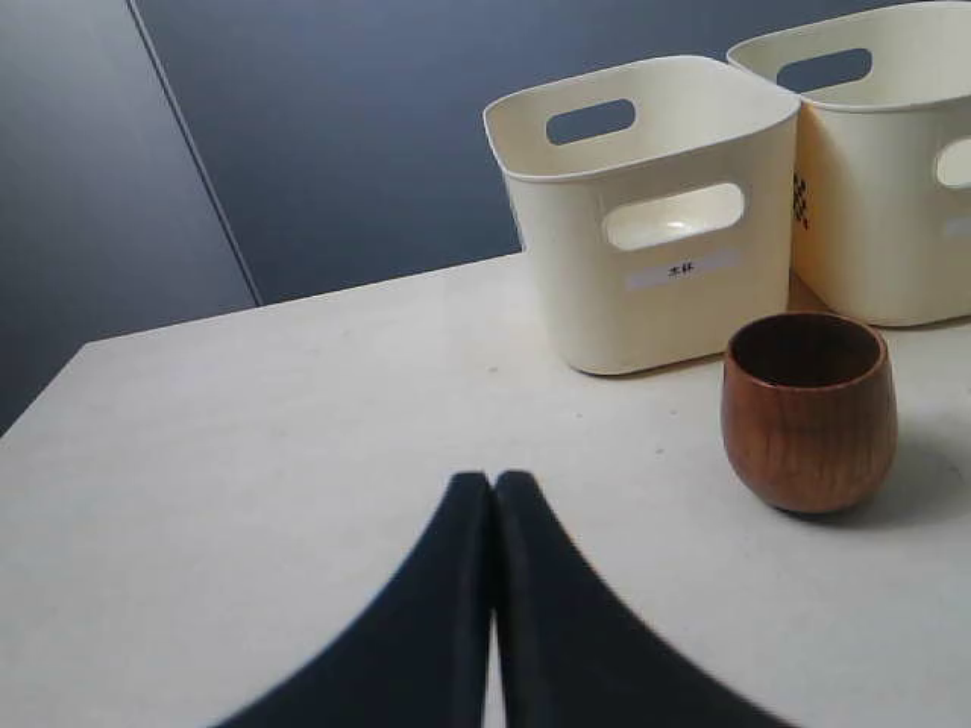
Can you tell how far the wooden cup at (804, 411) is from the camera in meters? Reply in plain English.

Around 0.330 m.

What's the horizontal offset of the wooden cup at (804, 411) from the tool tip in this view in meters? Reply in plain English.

Looks like 0.140 m to the right.

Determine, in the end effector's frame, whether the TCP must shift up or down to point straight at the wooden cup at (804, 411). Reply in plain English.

You'd move down.

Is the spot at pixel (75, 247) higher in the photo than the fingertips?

Yes.

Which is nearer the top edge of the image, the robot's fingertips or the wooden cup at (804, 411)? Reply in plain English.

The wooden cup at (804, 411) is nearer the top of the image than the robot's fingertips.

